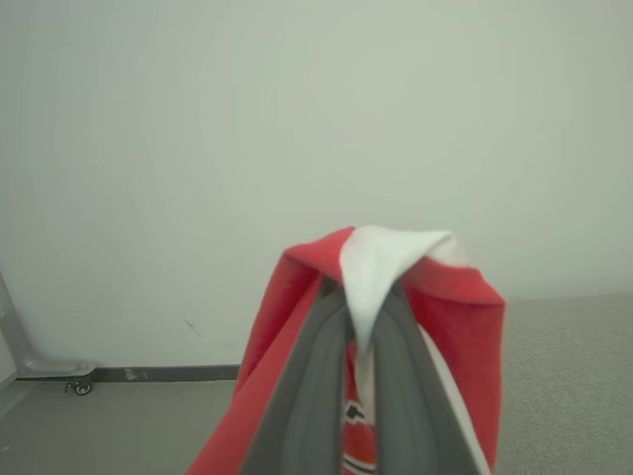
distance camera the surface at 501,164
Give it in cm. Around 66.3 centimetres
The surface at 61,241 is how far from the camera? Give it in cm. Around 84.8 centimetres
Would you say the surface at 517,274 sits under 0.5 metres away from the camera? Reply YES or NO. NO
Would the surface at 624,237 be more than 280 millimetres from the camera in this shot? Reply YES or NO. YES
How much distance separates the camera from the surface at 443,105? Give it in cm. Around 64.0 centimetres
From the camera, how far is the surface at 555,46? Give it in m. Around 0.579 metres
